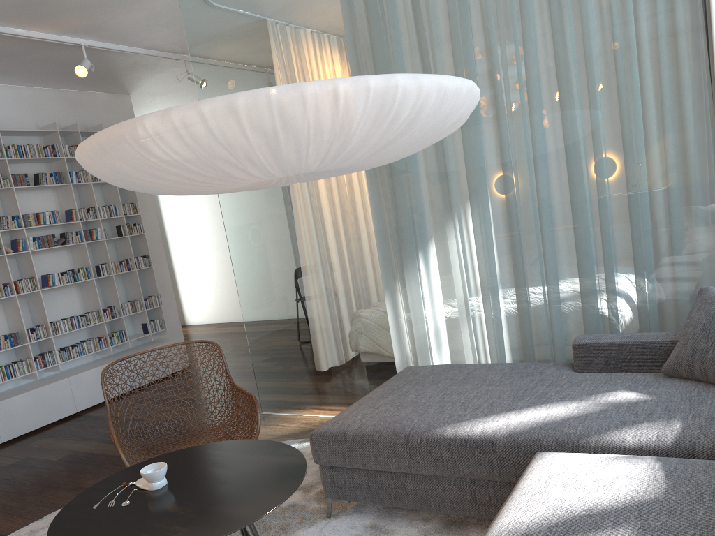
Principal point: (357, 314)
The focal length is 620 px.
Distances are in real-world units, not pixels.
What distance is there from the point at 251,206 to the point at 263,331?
0.84 m

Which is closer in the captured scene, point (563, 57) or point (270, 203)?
point (563, 57)

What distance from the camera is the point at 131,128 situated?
5.61ft

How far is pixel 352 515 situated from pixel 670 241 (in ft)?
6.16

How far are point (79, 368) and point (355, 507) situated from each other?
144 inches

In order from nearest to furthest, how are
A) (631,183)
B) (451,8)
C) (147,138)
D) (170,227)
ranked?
(147,138), (631,183), (451,8), (170,227)

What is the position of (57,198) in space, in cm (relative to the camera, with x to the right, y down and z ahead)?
(-268, -103, 551)

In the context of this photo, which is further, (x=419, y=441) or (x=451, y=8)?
(x=451, y=8)

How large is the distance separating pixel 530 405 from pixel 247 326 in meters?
2.34

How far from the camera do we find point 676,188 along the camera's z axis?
2731mm

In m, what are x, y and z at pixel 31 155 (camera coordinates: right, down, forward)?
(-2.70, -1.31, 5.11)

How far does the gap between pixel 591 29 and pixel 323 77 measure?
1443 millimetres

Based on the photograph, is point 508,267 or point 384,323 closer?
point 508,267

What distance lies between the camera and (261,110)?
1.63 m

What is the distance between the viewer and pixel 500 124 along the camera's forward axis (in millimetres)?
3056

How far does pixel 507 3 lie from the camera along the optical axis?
2912 mm

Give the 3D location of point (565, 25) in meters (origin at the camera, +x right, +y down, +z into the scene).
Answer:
(0.95, -1.31, 2.81)

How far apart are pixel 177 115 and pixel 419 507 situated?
65.8 inches

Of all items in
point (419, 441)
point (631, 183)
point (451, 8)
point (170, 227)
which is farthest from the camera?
point (170, 227)

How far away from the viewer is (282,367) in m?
4.16

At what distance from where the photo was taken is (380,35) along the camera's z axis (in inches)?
129

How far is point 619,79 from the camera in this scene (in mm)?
2746

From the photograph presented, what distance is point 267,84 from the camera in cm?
370
